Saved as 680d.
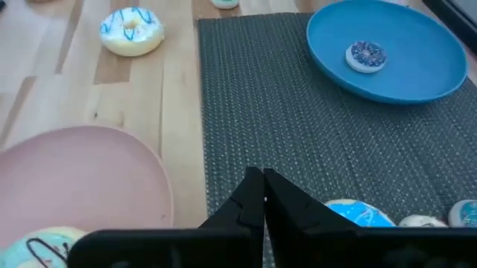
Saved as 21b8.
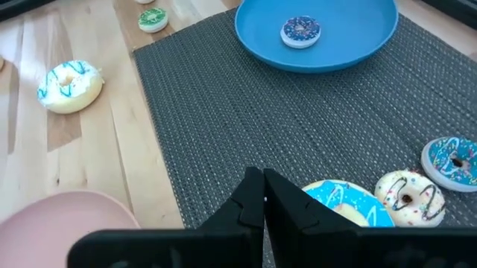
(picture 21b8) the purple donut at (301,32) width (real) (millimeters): 50
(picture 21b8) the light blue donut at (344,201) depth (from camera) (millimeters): 196
